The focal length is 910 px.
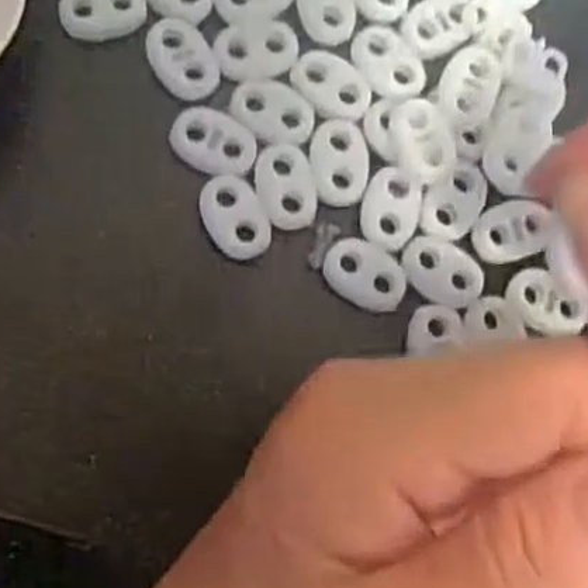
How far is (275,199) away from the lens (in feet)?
0.778

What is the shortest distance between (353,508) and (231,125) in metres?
0.119

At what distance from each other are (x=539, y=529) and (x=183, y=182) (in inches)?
5.14

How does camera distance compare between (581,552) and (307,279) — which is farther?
(307,279)

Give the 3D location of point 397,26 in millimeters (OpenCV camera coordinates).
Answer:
(28, -72, 252)

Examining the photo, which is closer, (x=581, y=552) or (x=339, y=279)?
(x=581, y=552)

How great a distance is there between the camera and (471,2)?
25.5cm

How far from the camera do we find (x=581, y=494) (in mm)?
157

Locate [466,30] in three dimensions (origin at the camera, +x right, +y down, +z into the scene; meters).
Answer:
(0.046, -0.071, 0.254)

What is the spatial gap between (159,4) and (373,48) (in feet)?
0.190

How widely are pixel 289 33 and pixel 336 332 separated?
8.1cm

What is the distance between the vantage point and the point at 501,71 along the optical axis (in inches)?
9.68

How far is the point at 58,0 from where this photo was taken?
0.239 m

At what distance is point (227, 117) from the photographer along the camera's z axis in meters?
0.239

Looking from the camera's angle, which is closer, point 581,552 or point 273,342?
point 581,552

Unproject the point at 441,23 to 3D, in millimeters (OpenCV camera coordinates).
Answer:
(40, -73, 254)

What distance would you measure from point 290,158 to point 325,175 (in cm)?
1.0

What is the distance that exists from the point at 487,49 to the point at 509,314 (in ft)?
0.231

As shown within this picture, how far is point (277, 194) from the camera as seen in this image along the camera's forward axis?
0.779 ft

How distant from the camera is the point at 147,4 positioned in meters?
0.242

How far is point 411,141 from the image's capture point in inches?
9.39
